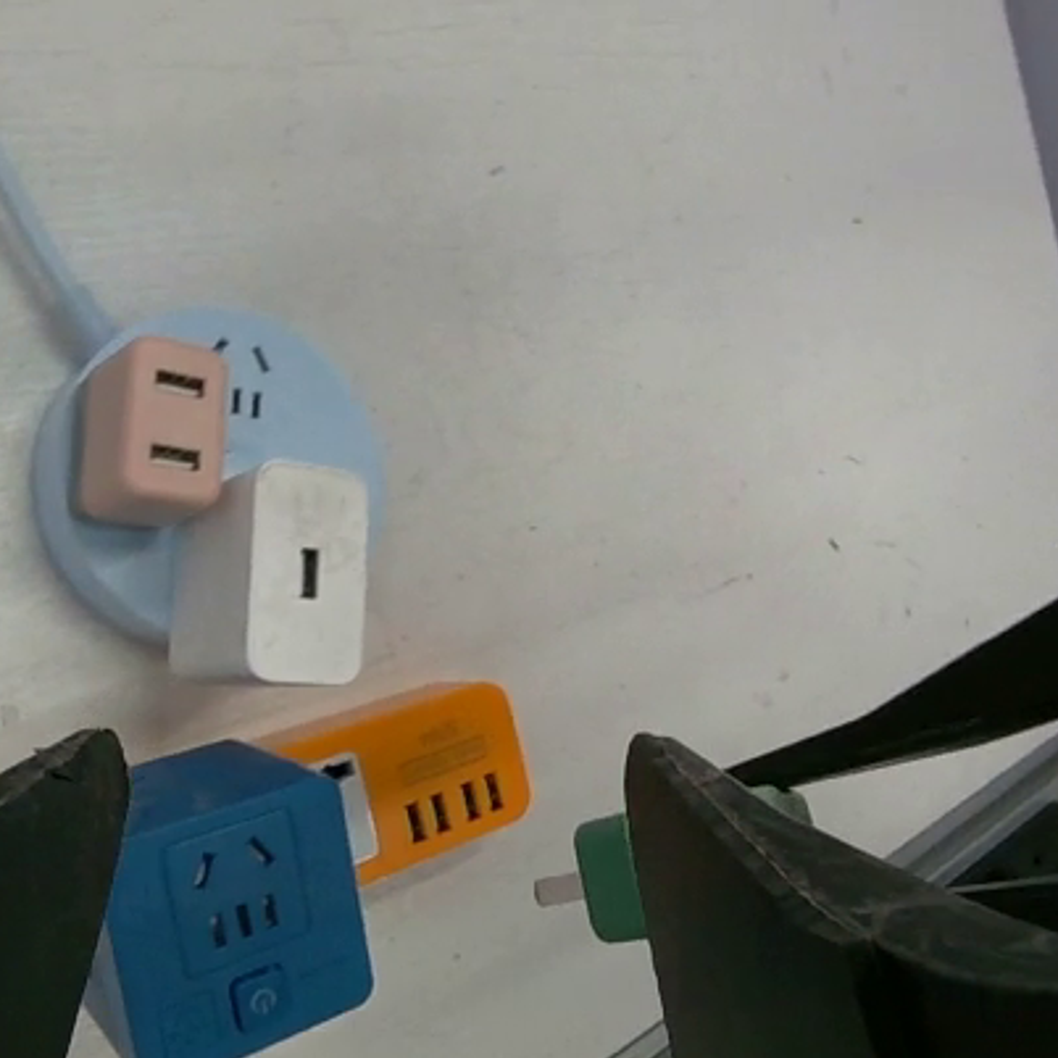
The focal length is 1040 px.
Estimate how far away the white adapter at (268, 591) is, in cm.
25.3
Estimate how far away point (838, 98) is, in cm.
51.0
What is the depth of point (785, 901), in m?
0.086
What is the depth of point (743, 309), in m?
0.465
